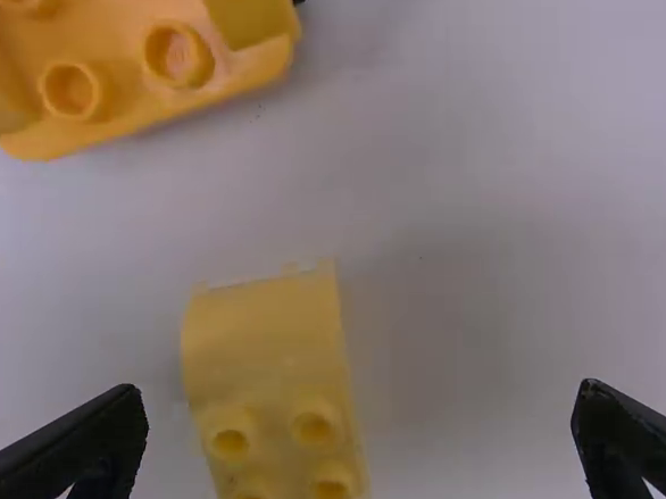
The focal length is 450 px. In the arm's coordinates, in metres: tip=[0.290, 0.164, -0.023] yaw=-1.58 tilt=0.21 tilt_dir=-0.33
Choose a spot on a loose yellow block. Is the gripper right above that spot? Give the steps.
Loose yellow block: at (268, 358)
Where the gripper would land: (357, 407)
Error right in the image ~ -0.017 m
Error up in the image ~ 0.016 m
Image right, in the arm's axes = (cos(yaw), sin(yaw)) = (cos(-1.58), sin(-1.58)) = (-0.009, -1.000)
Image up, in the arm's axes = (-sin(yaw), cos(yaw)) = (1.000, -0.009)
Move = error right * image right + error up * image up = -0.017 * (-0.009, -1.000) + 0.016 * (1.000, -0.009) = (0.016, 0.017) m
Target = tip + move = (0.290, 0.164) + (0.016, 0.017) = (0.306, 0.181) m
Distance to move = sqrt(0.016**2 + 0.017**2) = 0.023 m
Lined up (within 0.02 m)? 0.023 >= 0.02, so no
